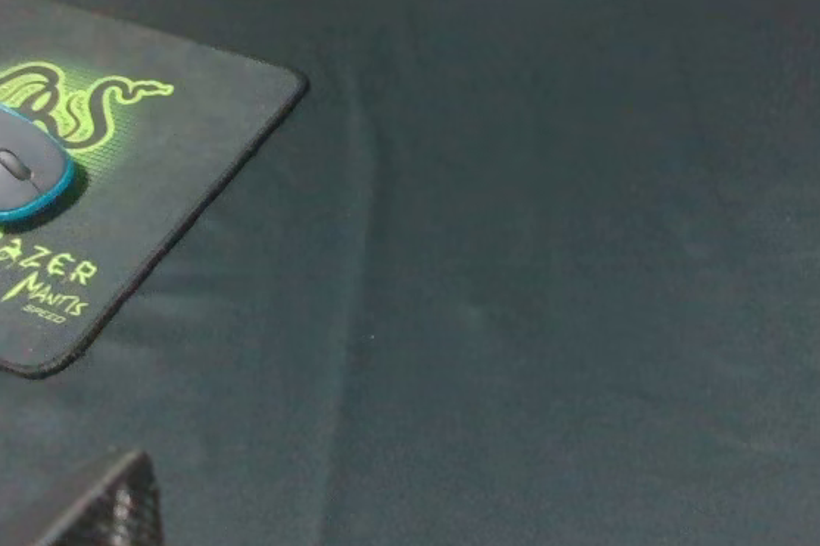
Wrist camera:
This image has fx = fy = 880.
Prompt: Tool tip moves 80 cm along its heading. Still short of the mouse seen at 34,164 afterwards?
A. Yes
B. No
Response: B.

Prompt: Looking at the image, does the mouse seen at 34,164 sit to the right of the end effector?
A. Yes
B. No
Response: B.

